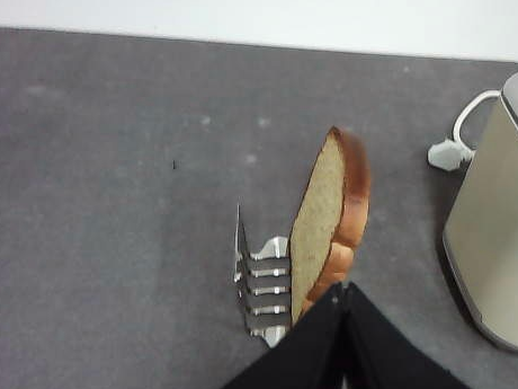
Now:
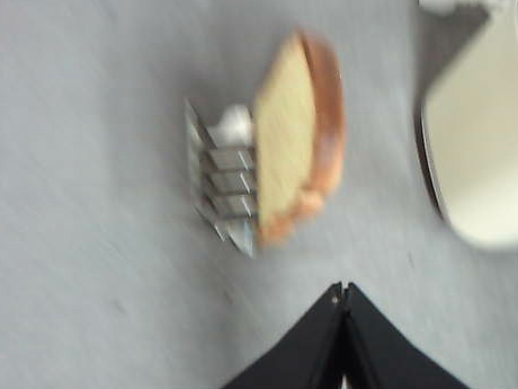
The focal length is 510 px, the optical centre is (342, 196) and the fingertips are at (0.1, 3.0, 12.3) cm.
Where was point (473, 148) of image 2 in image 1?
[491, 228]
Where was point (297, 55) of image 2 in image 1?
[331, 143]
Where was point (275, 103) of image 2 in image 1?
[310, 194]
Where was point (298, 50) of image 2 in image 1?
[332, 139]
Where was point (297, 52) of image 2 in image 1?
[331, 141]
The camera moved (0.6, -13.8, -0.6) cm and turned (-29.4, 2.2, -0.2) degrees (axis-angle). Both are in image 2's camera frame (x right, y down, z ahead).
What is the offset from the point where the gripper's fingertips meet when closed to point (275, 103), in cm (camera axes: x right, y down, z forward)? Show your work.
Match in image 1: (310, 194)
Lens distortion: small
With the camera's turn undone = (310, 194) rotated by (29.4, -2.2, 0.2) degrees = (284, -95)
Disparity in y = -95 - 103 = -198 px
Pixels from centre = -95 - 196 = -291 px
Depth = (focal length × move down - pixels from centre × move ahead) / disparity = (510 × (-13.8) - (-291) × (-0.6)) / (-198) = (-7038 - 174.6) / (-198) = -7212.6 / (-198) = 36.4 cm
Right of the camera = (x - centre x) × depth / focal length = (275 - 342) × 36.4 / 510 = -4.8 cm
Down from the camera = (y - centre y) × depth / focal length = (103 - 196) × 36.4 / 510 = -6.6 cm
From the fingertips = (right, down, depth) - fingertips = (-4.8, -6.6, 36.4) - (0.1, 3.0, 12.3) = (-4.9, -9.6, 24.1) cm
Between the fingers? no
